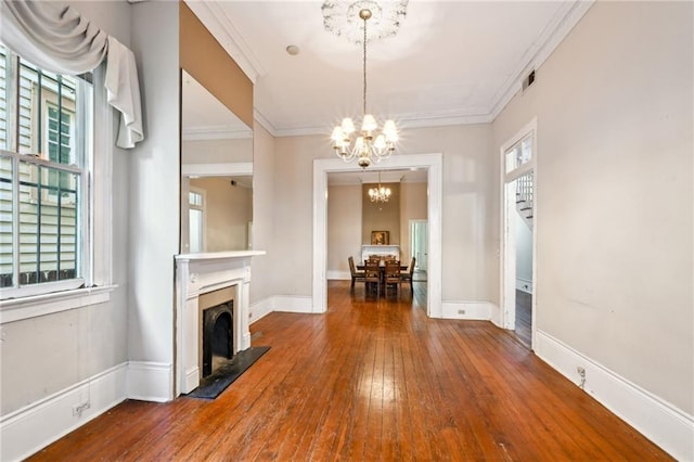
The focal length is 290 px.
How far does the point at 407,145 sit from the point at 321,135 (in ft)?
4.97

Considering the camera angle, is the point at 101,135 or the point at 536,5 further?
the point at 536,5

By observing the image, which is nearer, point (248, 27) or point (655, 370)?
point (655, 370)

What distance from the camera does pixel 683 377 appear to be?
1667mm

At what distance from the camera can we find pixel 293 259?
524 centimetres

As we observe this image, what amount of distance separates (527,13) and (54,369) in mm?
4616

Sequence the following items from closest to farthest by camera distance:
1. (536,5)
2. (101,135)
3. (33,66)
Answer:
(33,66) < (101,135) < (536,5)

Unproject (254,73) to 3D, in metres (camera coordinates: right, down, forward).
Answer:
(-1.13, -1.92, 3.55)

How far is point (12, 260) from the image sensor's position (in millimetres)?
1713

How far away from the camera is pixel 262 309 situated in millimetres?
4883

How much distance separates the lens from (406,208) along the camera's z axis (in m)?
10.2

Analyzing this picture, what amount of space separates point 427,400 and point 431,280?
8.98 feet

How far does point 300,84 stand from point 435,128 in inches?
91.1

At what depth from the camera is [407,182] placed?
402 inches

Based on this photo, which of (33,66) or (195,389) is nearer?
(33,66)

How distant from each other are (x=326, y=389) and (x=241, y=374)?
2.83 ft

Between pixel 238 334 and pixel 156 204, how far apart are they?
65.2 inches

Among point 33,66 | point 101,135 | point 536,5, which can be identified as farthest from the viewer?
point 536,5

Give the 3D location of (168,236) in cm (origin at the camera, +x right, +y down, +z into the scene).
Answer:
(-142, 5, 233)

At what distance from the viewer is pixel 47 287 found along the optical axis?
187 centimetres

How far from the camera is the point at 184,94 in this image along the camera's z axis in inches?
95.3

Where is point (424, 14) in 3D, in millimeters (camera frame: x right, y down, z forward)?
(707, -1973, 2666)

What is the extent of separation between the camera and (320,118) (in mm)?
4883
